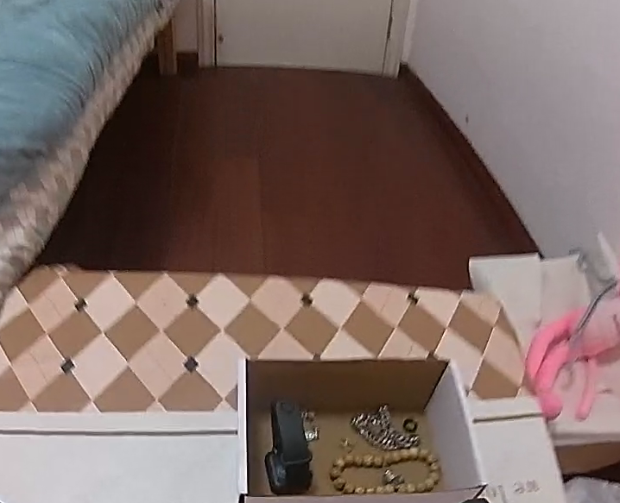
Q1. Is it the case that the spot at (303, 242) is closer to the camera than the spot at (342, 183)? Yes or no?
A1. Yes.

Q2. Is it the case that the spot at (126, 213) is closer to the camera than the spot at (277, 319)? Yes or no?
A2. No.

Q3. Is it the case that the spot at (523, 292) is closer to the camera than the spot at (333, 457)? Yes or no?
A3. No.

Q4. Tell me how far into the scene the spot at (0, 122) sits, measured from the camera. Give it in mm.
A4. Approximately 586 millimetres.

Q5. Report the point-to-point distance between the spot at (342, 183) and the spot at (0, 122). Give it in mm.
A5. Roughly 1169 millimetres in a straight line.

